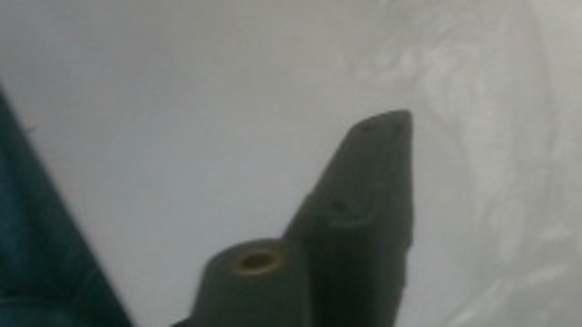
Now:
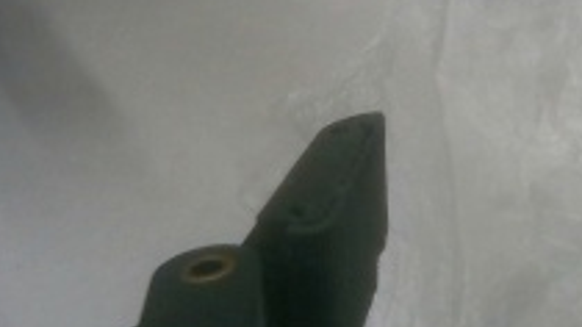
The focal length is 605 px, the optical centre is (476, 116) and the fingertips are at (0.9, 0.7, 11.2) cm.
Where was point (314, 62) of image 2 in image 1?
out of view
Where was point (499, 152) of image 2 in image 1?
[581, 31]
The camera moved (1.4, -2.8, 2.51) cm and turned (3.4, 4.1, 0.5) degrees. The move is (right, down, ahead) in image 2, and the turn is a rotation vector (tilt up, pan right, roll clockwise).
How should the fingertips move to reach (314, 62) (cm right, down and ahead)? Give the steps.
In image 1: out of view, so can't triangulate
Depth ≈ 22.0 cm
Right of the camera = (x - centre x) × depth / focal length = (314 - 476) × 22.0 / 605 = -5.9 cm
Down from the camera = (y - centre y) × depth / focal length = (62 - 116) × 22.0 / 605 = -2.0 cm
Offset = (right, down, depth) - fingertips = (-5.9, -2.0, 22.0) - (0.9, 0.7, 11.2) = (-6.8, -2.7, 10.8) cm
Between the fingers? no
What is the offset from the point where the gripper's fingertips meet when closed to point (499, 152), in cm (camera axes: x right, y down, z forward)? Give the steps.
In image 1: (581, 31)
Lens distortion: small
Without the rotation = (581, 31) rotated by (-3.4, -4.1, -0.5) degrees = (536, 67)
Disparity in y = 67 - 152 = -85 px
Pixels from centre = 67 - 116 = -49 px
Depth = (focal length × move down - pixels from centre × move ahead) / disparity = (605 × (-2.8) - (-49) × 2.51) / (-85) = (-1694 - (-122.99)) / (-85) = -1571.01 / (-85) = 18.5 cm
Right of the camera = (x - centre x) × depth / focal length = (499 - 476) × 18.5 / 605 = 0.7 cm
Down from the camera = (y - centre y) × depth / focal length = (152 - 116) × 18.5 / 605 = 1.1 cm
Offset = (right, down, depth) - fingertips = (0.7, 1.1, 18.5) - (0.9, 0.7, 11.2) = (-0.2, 0.4, 7.3) cm
Between the fingers? no
